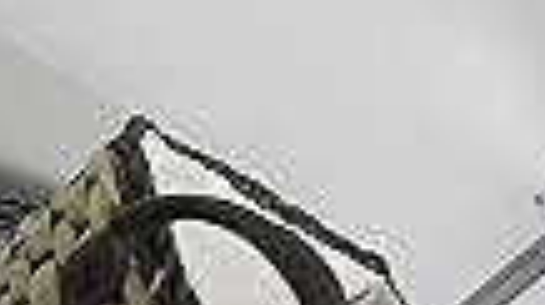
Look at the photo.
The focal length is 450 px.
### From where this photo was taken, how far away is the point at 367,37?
Roughly 0.622m from the viewpoint.

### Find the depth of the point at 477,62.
The depth is 0.784m.

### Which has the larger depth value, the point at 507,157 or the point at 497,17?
The point at 507,157 is more distant.

